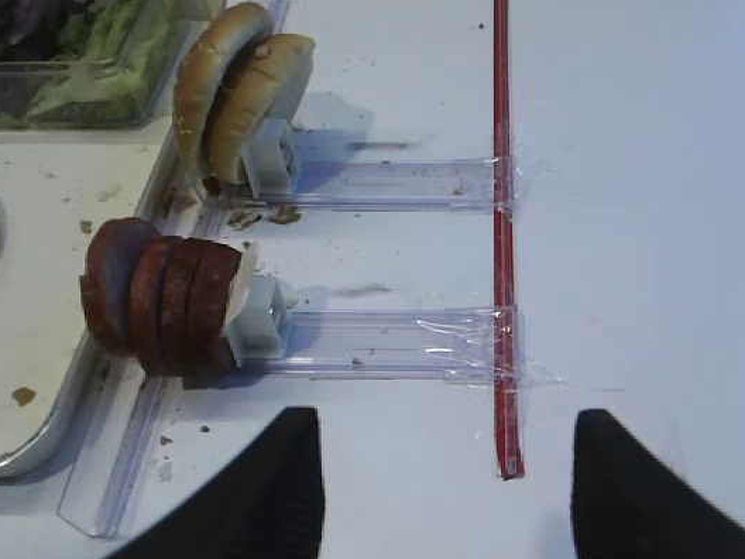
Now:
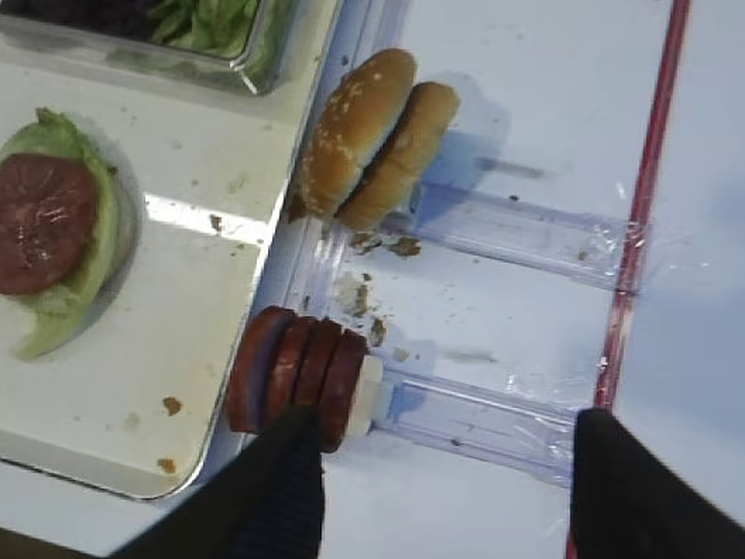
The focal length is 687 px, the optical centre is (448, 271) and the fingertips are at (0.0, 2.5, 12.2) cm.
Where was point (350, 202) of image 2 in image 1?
[217, 113]
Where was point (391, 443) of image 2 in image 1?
[288, 385]
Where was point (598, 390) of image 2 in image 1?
[497, 293]
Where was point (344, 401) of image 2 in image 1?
[220, 290]
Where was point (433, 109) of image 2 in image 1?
[291, 38]
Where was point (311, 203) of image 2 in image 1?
[178, 129]
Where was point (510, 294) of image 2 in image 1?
[394, 233]
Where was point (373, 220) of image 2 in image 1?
[242, 137]
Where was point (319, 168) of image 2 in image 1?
[183, 80]
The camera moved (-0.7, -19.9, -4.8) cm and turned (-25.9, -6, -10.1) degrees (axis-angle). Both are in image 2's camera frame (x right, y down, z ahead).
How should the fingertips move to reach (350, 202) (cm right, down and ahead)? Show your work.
Match in image 1: (217, 113)
Lens distortion: small
Corrected for the turn = (217, 113) rotated by (25.9, 6, 10.1) degrees = (316, -314)
Shift in y = -314 - 202 = -516 px
Pixels from centre = -314 - 271 = -585 px
Depth = (focal length * move down - pixels from centre * move ahead) / shift = (687 * (-19.9) - (-585) * (-4.8)) / (-516) = (-13671.3 - 2808) / (-516) = -16479.3 / (-516) = 31.9 cm
Right of the camera = (x - centre x) * depth / focal length = (350 - 448) * 31.9 / 687 = -4.6 cm
Down from the camera = (y - centre y) * depth / focal length = (202 - 271) * 31.9 / 687 = -3.2 cm
Offset = (right, down, depth) - fingertips = (-4.6, -3.2, 31.9) - (0.0, 2.5, 12.2) = (-4.6, -5.7, 19.7) cm
Between the fingers? no
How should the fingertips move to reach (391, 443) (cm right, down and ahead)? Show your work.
Match in image 1: (288, 385)
Lens distortion: small
Corrected for the turn = (288, 385) rotated by (25.9, 6, 10.1) degrees = (369, 45)
Shift in y = 45 - 443 = -398 px
Pixels from centre = 45 - 271 = -226 px
Depth = (focal length * move down - pixels from centre * move ahead) / shift = (687 * (-19.9) - (-226) * (-4.8)) / (-398) = (-13671.3 - 1084.8) / (-398) = -14756.1 / (-398) = 37.1 cm
Right of the camera = (x - centre x) * depth / focal length = (391 - 448) * 37.1 / 687 = -3.1 cm
Down from the camera = (y - centre y) * depth / focal length = (443 - 271) * 37.1 / 687 = 9.3 cm
Offset = (right, down, depth) - fingertips = (-3.1, 9.3, 37.1) - (0.0, 2.5, 12.2) = (-3.1, 6.8, 24.9) cm
Between the fingers? no
